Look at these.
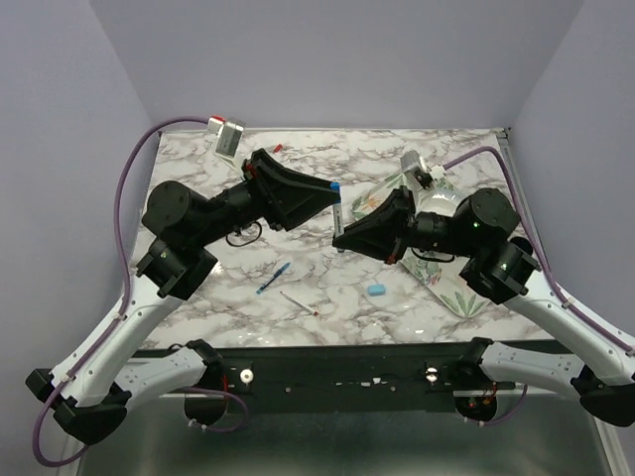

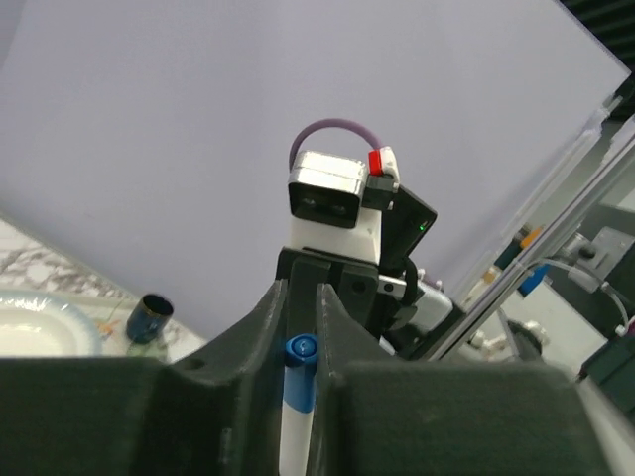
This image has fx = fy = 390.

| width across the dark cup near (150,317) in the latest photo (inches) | 2.4 |
